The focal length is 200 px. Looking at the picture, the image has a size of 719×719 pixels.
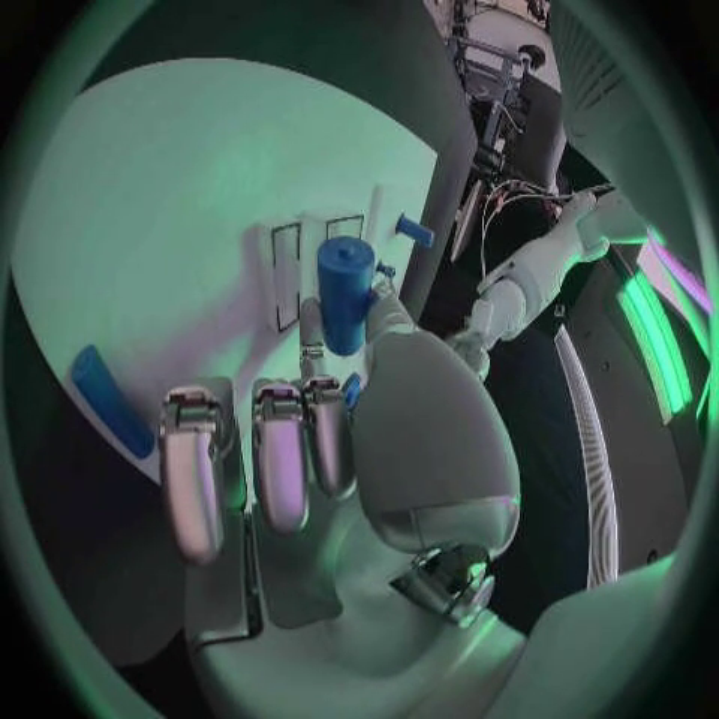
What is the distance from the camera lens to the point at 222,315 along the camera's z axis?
0.318 feet

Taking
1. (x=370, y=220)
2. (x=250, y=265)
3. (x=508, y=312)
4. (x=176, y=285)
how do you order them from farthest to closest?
(x=508, y=312) > (x=370, y=220) > (x=250, y=265) > (x=176, y=285)

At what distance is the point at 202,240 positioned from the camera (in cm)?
7.1

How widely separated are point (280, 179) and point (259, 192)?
0.014m

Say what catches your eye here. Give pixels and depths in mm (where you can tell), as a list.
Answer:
- slot outlines (286, 273): 110 mm
- blue cylinder (346, 294)

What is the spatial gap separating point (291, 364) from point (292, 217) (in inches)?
3.94

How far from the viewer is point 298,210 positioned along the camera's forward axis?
0.352ft

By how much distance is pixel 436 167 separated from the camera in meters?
0.253

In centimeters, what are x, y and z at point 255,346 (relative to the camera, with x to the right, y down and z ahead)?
(-6.8, -0.6, 12.9)

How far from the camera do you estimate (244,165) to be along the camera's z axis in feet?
0.228

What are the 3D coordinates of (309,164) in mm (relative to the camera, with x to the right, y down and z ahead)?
(-26, -91, 96)

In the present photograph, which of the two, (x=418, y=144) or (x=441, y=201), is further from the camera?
(x=441, y=201)

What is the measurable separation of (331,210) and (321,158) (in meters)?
0.032

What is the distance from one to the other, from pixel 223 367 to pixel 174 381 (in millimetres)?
33

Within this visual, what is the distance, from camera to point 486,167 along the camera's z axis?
507 mm

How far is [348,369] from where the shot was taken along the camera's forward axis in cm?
30.6

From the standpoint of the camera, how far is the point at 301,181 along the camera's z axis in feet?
0.324

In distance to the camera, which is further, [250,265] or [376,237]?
[376,237]
